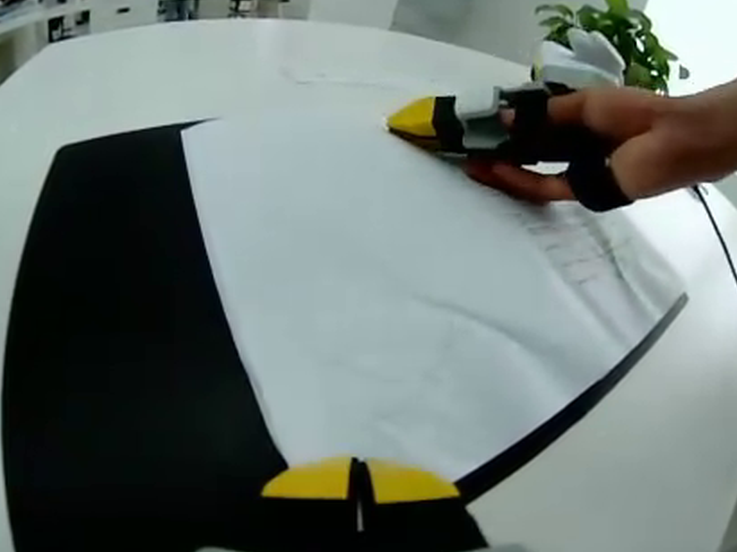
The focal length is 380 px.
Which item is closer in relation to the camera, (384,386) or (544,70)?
(384,386)

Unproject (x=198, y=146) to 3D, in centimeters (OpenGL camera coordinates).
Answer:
(-12.5, 9.7, -24.8)

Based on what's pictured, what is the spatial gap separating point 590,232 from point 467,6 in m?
3.164

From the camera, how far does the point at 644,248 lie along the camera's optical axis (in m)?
0.277

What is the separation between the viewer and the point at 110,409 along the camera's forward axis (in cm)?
11.0

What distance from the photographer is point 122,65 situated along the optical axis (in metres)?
0.388

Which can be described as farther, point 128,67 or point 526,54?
point 526,54

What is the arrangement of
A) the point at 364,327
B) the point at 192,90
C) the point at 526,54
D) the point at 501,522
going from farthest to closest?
the point at 526,54, the point at 192,90, the point at 364,327, the point at 501,522

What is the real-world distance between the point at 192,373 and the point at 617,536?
200 mm

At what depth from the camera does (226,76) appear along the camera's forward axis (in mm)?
381

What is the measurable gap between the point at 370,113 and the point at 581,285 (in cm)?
24.2

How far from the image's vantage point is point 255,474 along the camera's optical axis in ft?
0.364

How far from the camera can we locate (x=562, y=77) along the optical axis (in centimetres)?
21.9

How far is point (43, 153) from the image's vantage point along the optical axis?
0.212 metres

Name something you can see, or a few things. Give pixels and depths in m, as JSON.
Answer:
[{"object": "black cover", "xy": [117, 391], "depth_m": 0.116}]

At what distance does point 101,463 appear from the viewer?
95 mm

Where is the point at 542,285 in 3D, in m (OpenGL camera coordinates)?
(0.103, -0.005, -0.207)

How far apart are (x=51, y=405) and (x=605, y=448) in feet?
0.811
